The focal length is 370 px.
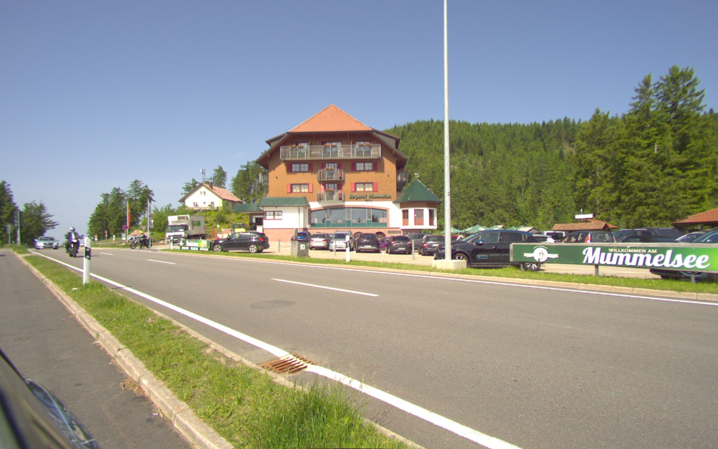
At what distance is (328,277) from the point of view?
11.6 metres

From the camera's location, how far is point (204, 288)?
9.55 meters

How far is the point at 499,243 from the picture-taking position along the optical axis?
13549 mm

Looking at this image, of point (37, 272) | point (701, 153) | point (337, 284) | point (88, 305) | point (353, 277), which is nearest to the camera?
point (88, 305)

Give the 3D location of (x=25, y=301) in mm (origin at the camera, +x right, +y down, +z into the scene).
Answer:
(-7261, 1670, 8266)

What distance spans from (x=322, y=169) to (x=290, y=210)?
23.7ft

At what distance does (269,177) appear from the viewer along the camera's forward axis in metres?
53.4

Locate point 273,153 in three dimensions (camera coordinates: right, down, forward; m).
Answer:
(-11.34, -9.60, 52.80)

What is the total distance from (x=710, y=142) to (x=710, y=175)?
145 inches

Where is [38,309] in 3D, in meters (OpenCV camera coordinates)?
(-6.09, 1.63, 7.22)

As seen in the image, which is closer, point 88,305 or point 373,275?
point 88,305

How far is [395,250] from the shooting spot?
27.0 meters

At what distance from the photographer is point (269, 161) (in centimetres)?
5352

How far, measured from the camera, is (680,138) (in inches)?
1648

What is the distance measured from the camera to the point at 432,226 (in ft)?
168

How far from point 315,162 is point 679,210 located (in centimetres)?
4295

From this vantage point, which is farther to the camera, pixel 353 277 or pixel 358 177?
pixel 358 177

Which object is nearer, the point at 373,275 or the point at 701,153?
the point at 373,275

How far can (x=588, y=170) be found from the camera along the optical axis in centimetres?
5252

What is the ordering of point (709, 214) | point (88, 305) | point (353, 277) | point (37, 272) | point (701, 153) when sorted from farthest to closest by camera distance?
point (701, 153), point (709, 214), point (37, 272), point (353, 277), point (88, 305)

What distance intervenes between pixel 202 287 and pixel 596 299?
29.4ft

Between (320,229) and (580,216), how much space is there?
34011 mm

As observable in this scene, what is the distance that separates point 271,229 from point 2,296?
4307 cm
